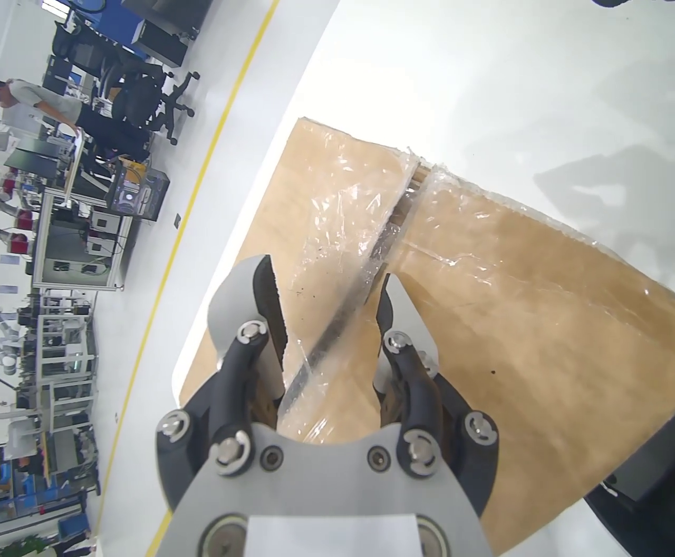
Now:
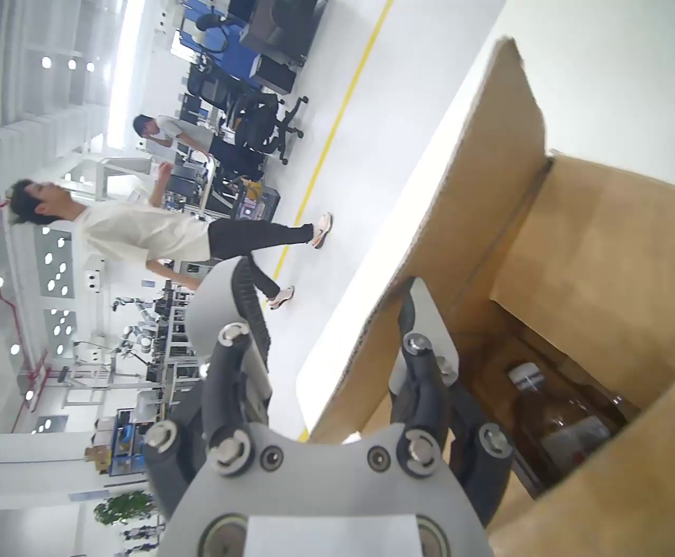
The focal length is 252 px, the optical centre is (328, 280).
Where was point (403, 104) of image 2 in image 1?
[292, 93]
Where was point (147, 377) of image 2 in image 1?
[18, 404]
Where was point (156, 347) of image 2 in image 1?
[24, 366]
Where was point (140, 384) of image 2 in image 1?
[11, 413]
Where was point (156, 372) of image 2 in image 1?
[28, 396]
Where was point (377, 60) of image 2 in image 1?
[269, 45]
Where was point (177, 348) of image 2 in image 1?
[52, 366]
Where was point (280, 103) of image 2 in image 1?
[169, 76]
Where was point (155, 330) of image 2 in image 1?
[19, 346]
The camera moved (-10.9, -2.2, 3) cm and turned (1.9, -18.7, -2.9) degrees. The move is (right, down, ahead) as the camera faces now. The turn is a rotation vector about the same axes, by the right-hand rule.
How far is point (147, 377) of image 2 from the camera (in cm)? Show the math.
In image 1: (18, 404)
Lens distortion: too large to triangulate
Estimated depth ≈ 431.1 cm
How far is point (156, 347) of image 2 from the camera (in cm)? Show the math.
In image 1: (24, 366)
Lens distortion: too large to triangulate
Estimated depth ≈ 419.8 cm
